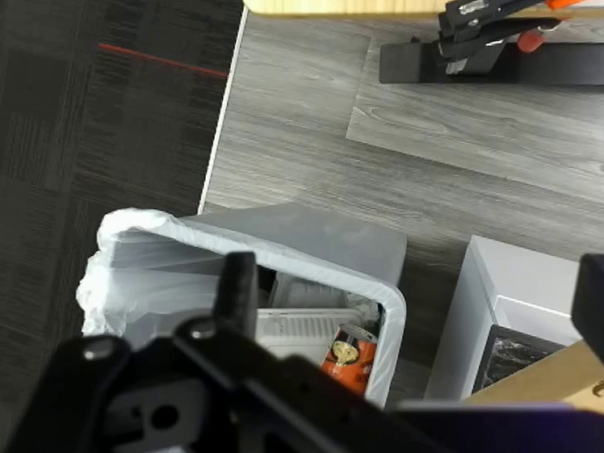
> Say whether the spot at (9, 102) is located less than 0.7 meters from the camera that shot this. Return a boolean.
False
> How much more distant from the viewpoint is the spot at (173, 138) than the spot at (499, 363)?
1.00 meters
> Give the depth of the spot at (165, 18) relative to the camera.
1.43 meters
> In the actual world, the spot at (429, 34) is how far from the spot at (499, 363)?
1.00 meters
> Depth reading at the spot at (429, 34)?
1.30 meters
